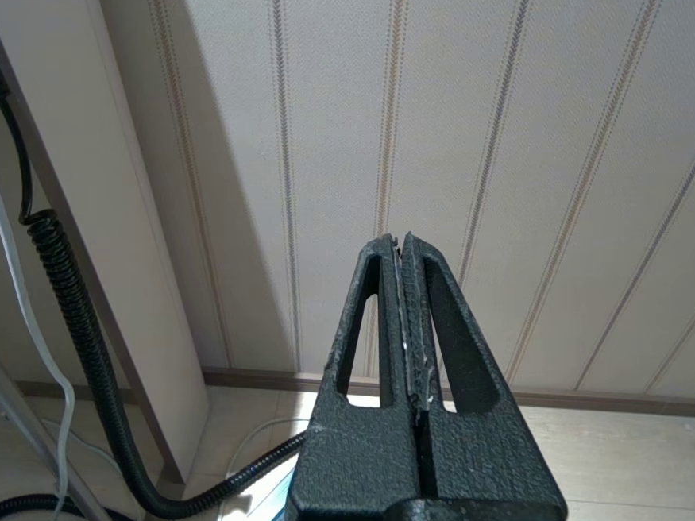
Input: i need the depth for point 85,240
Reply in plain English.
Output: I'd estimate 47.1 cm.
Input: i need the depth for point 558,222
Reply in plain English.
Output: I'd estimate 60.5 cm.
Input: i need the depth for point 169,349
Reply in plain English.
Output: I'd estimate 69.4 cm.
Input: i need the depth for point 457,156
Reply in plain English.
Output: I'd estimate 57.0 cm.
